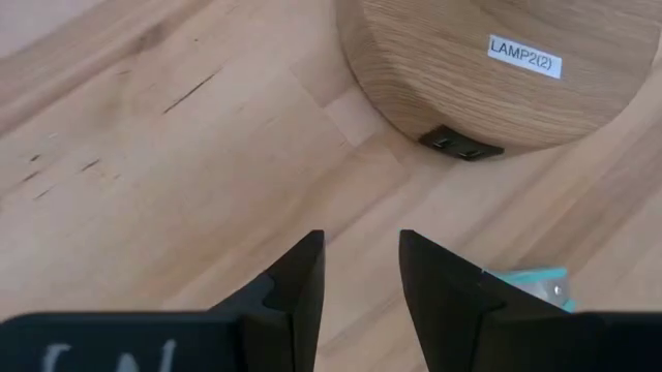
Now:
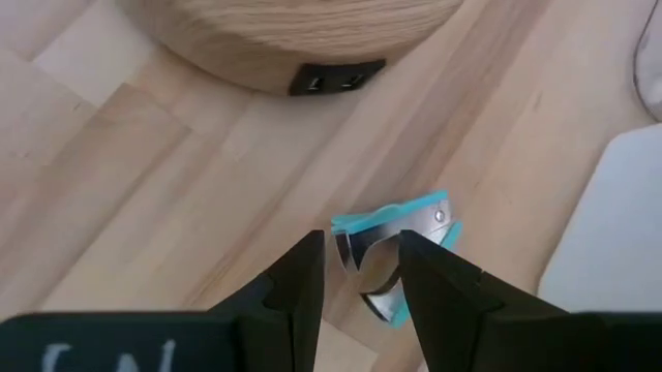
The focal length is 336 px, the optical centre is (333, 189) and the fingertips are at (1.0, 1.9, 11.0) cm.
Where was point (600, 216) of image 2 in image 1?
out of view
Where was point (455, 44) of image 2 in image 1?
[623, 149]
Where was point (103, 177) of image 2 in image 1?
[347, 198]
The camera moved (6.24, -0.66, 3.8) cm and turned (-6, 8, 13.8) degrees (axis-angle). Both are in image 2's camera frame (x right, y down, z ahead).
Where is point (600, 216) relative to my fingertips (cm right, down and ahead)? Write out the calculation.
Match in image 1: out of view, so can't triangulate
Depth by eye ≈ 15.9 cm
Right of the camera ≈ 12.8 cm
Down from the camera ≈ 1.3 cm
From the fingertips = (right, down, depth) - fingertips = (12.8, 1.3, 15.9) - (1.0, 1.9, 11.0) = (11.8, -0.6, 4.9) cm
Between the fingers? no
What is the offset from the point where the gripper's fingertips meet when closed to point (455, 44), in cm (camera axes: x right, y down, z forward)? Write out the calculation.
Match in image 1: (623, 149)
Lens distortion: small
Corrected for the turn = (623, 149) rotated by (6, -8, -13.8) degrees = (536, 60)
Disparity in x = 536 - 455 = 81 px
Pixels from centre = 536 - 333 = 203 px
Depth = (focal length × move right - pixels from centre × move ahead) / disparity = (336 × 6.24 - 203 × 3.8) / 81 = (2096.64 - 771.4) / 81 = 1325.24 / 81 = 16.4 cm
Right of the camera = (x - centre x) × depth / focal length = (455 - 333) × 16.4 / 336 = 6.0 cm
Down from the camera = (y - centre y) × depth / focal length = (44 - 189) × 16.4 / 336 = -7.1 cm
From the fingertips = (right, down, depth) - fingertips = (6.0, -7.1, 16.4) - (1.0, 1.9, 11.0) = (5.0, -9.0, 5.4) cm
Between the fingers? no
